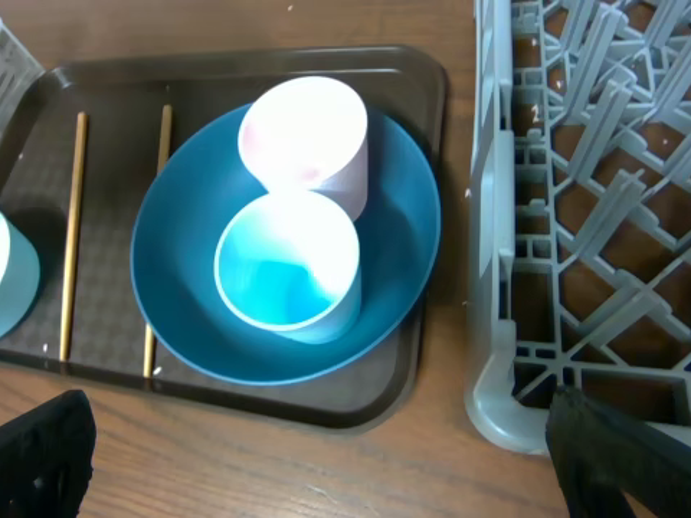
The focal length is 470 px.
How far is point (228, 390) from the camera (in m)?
0.305
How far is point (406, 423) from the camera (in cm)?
27.3
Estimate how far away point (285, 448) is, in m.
0.284
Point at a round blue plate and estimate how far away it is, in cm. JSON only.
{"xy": [203, 189], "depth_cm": 34.6}
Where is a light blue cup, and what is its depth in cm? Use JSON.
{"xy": [287, 253], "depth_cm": 28.7}
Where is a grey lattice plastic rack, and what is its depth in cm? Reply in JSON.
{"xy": [622, 192], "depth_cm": 23.2}
